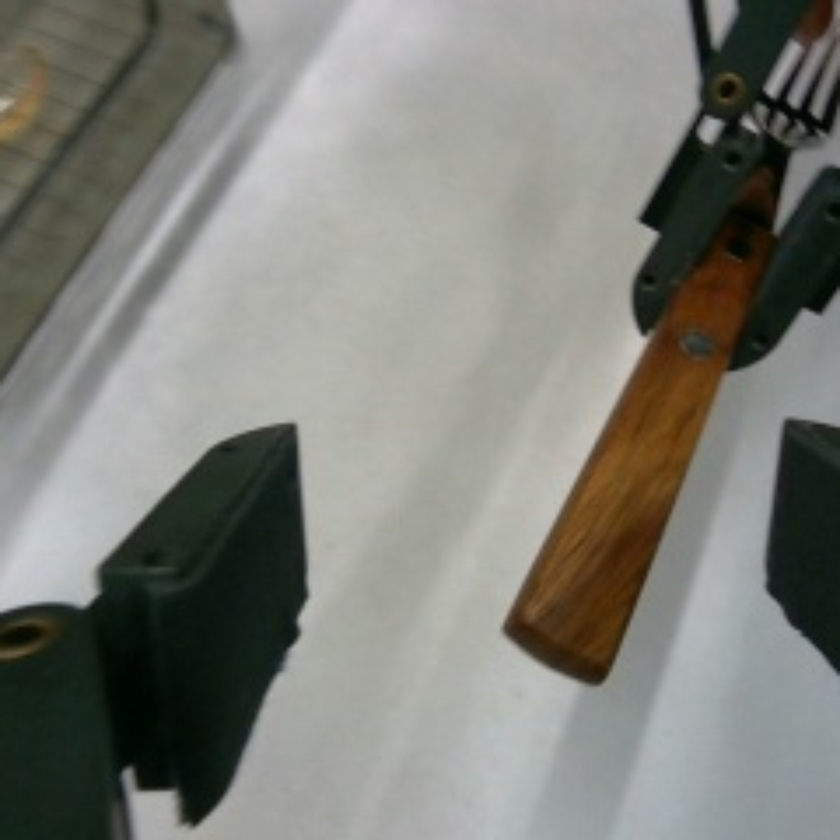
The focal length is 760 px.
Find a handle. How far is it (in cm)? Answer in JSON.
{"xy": [586, 582], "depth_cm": 11.0}
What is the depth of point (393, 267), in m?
0.212
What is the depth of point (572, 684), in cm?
17.7
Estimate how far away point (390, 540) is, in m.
0.186
